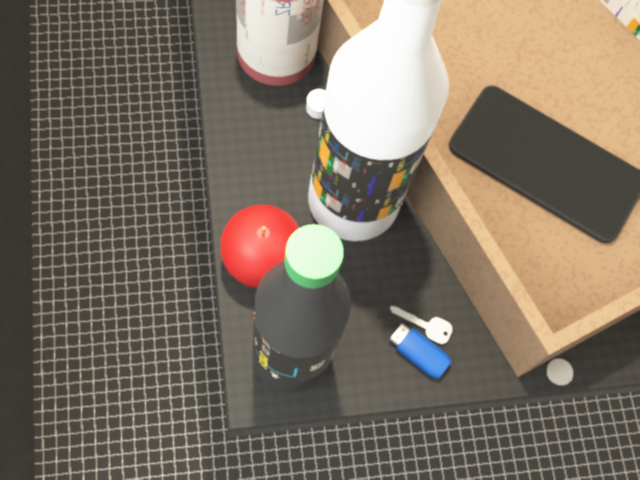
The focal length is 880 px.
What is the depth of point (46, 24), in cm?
166.1
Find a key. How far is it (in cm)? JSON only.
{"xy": [430, 327], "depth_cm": 68.8}
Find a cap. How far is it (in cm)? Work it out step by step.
Location: (316, 103)
Edge pixels: (312, 116), (317, 90)
Apparent size = sqrt((317 - 312)^2 + (116 - 90)^2) = 26 px
Physical size ≈ 2.3 cm
Depth = focal length * physical size / apparent size = 880 * 2.3 / 26 = 77.8 cm
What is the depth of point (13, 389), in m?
1.28
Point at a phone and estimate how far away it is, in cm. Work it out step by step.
Location: (547, 163)
Edge pixels: (466, 114), (630, 212)
Apparent size = sqrt((630 - 466)^2 + (212 - 114)^2) = 191 px
Physical size ≈ 15.9 cm
Depth = focal length * physical size / apparent size = 880 * 15.9 / 191 = 73.3 cm
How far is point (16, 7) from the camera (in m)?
1.54
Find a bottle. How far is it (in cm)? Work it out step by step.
Location: (300, 311)
Edge pixels: (255, 306), (349, 311)
Apparent size = sqrt((349 - 255)^2 + (311 - 306)^2) = 94 px
Physical size ≈ 5.7 cm
Depth = focal length * physical size / apparent size = 880 * 5.7 / 94 = 53.4 cm
